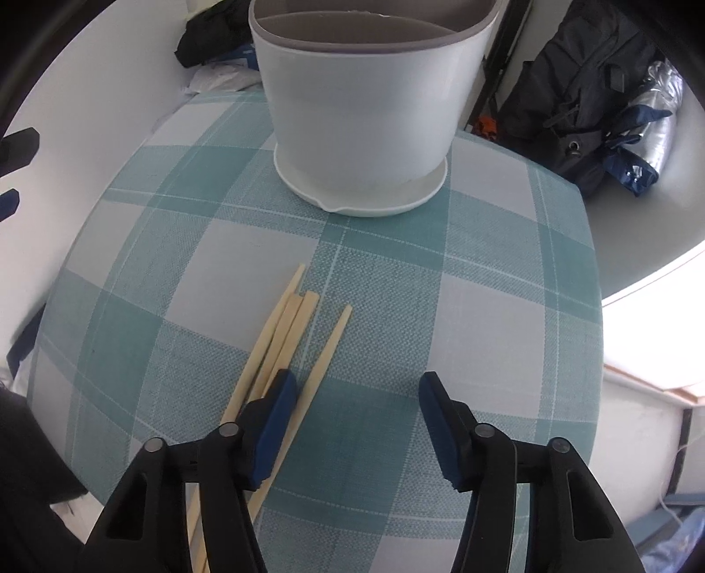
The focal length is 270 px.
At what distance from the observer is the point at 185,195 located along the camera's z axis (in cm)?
15.4

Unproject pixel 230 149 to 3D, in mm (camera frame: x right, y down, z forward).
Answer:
(-103, -123, 171)

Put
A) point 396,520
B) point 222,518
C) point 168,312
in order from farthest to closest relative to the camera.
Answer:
point 168,312, point 396,520, point 222,518

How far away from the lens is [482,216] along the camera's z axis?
0.165 m

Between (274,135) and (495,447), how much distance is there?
0.775 ft

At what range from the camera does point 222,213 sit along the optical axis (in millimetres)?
151

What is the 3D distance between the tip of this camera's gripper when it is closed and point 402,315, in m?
0.038

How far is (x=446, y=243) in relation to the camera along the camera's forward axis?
6.09 inches

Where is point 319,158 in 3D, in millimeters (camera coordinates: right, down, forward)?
(-19, -70, 114)

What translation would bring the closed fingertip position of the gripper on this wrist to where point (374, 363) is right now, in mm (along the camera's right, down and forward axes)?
(6, -9, -1)

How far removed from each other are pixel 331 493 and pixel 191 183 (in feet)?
0.712

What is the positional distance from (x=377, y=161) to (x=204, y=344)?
0.408 ft

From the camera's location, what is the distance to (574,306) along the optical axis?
14.8 centimetres

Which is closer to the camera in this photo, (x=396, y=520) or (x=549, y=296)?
(x=396, y=520)

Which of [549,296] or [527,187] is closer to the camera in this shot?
[549,296]

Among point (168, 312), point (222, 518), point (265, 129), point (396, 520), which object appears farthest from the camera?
point (265, 129)

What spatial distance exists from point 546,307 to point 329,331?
0.445ft

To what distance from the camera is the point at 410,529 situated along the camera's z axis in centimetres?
9.9

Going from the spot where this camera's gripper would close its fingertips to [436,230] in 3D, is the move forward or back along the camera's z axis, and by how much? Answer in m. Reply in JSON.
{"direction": "forward", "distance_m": 0.028}

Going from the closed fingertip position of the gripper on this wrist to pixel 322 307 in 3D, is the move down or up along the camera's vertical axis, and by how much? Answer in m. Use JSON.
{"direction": "up", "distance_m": 0.036}

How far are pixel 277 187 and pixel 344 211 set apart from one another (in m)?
0.056

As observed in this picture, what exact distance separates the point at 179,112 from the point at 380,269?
0.946 ft

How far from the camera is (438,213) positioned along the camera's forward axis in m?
0.162

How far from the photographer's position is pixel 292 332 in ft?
0.423

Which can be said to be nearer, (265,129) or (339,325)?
(339,325)

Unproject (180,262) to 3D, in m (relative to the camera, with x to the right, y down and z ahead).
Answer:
(-0.110, -0.026, 0.137)

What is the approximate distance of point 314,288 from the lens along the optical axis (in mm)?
139
